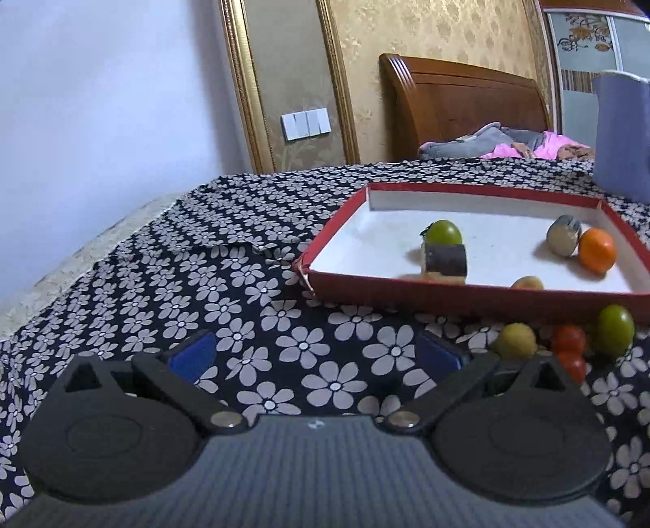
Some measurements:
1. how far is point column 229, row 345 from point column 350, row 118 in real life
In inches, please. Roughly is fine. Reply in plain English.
Looks like 40 inches.
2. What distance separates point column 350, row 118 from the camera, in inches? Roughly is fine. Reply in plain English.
41 inches.
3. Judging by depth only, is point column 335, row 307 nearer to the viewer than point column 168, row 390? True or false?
False
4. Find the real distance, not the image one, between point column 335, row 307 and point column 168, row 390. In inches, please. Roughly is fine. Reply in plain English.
About 7 inches.
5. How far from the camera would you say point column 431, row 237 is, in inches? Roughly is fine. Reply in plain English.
Depth: 10 inches.
